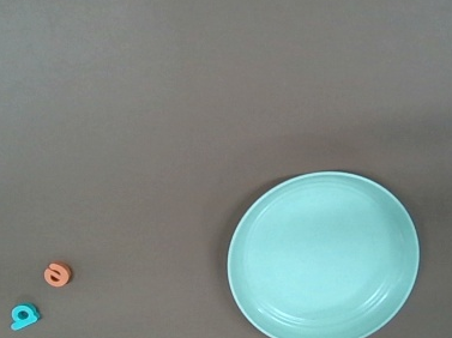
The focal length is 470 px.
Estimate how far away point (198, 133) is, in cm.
45.8
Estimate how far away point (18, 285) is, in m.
0.498
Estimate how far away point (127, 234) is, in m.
0.486
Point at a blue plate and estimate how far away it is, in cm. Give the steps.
Pixel: (325, 249)
Edge pixels: (228, 260), (419, 260)
Size in the image = 419 − 228 = 191 px
Real size ≈ 19.7 cm
Depth = focal length × real size / size in the image = 470 × 19.7 / 191 = 48.5 cm
